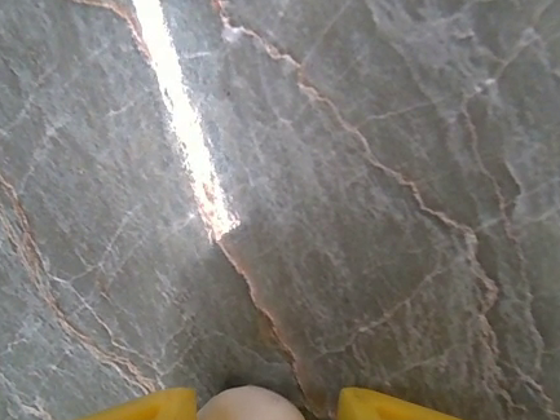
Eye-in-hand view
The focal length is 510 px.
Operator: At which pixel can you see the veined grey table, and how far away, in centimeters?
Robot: (364,147), 8.0 centimetres
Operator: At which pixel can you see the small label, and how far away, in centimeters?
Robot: I can't see the small label here.
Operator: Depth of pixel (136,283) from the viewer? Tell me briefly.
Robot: The depth is 9.6 centimetres.
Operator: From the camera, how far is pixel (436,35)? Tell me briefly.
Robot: Around 7.3 centimetres.
